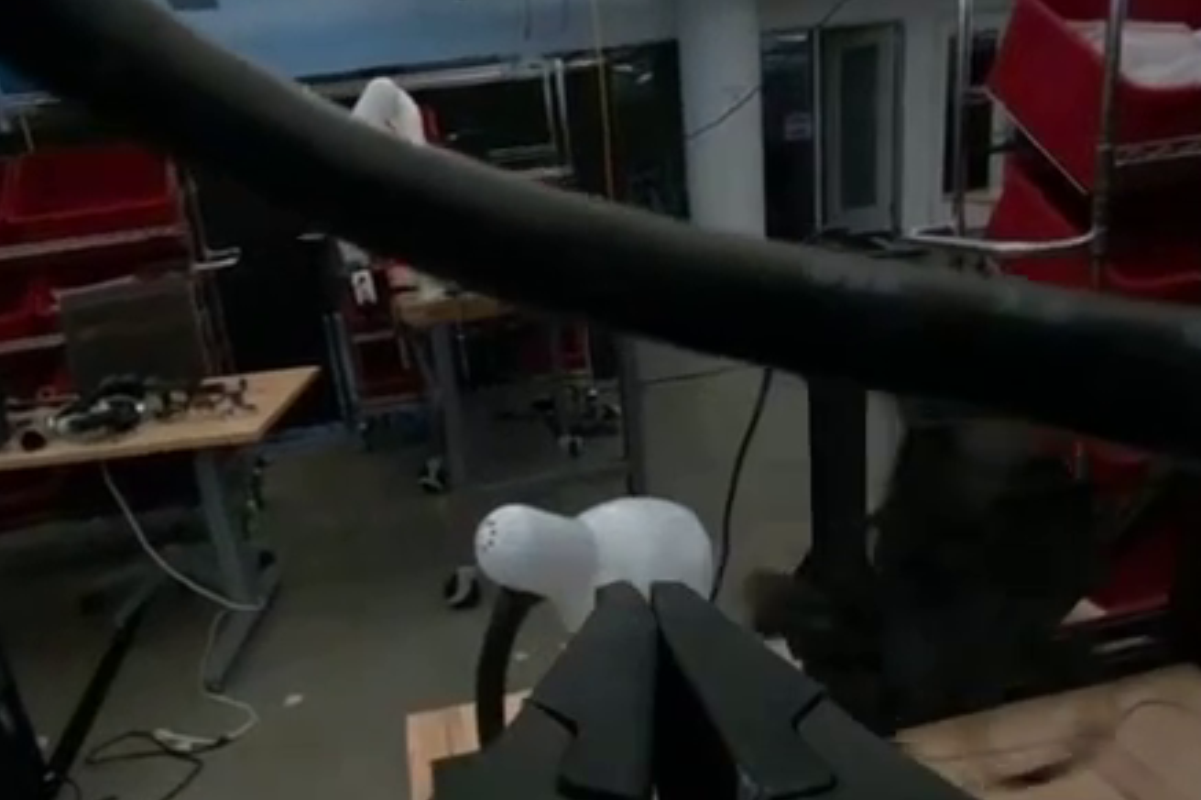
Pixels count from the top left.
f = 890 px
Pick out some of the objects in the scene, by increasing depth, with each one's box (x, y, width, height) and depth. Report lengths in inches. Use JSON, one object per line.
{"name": "wooden workbench", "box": [393, 291, 121, 39], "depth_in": 101.5}
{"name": "red plastic bin", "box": [5, 146, 174, 96], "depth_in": 130.8}
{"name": "red plastic bin", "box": [30, 242, 157, 85], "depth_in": 133.4}

